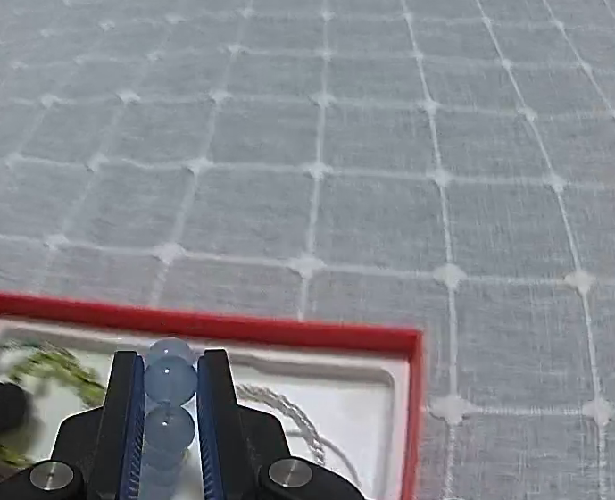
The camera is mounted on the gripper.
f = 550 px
What's the camera depth reading for the blue beads at pixel (170,385), in cm? Number only.
Answer:
12.2
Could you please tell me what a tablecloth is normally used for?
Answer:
A tablecloth is normally used to cover and protect a table.
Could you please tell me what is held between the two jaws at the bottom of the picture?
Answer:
Pale blue, translucent round beads are held between the jaws.
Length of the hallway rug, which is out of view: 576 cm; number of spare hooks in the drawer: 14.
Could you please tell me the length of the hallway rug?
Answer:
The hallway rug is 576 cm long.
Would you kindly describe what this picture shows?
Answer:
A black gripper holds pale blue round beads over an open red-edged box with a white interior, which sits on a pale cloth with a white grid pattern.
Does the gap between the lens and the box at pixel (409,412) exceed 27 cm? True or false?
Answer:
false
